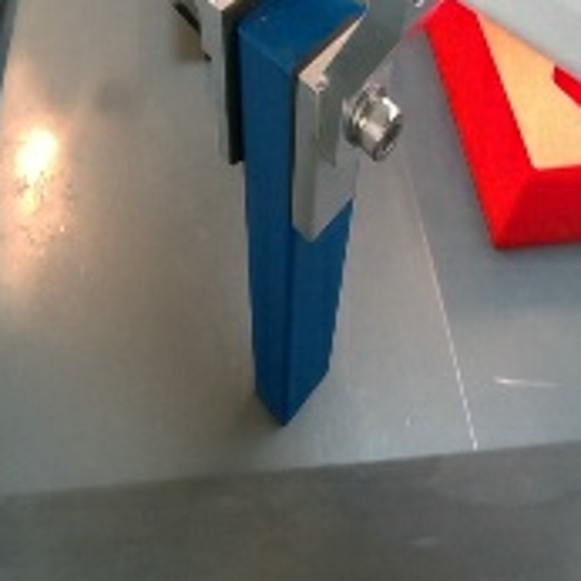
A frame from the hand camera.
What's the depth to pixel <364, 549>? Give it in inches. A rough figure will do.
Around 7 in.
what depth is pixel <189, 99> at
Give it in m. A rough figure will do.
Around 0.32 m.
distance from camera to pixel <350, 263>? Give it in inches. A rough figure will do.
Around 11 in.
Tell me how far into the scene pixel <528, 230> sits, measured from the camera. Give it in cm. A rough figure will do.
Around 28 cm.
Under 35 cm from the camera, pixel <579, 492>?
Yes.
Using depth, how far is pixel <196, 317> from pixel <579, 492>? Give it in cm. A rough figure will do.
Around 17 cm.
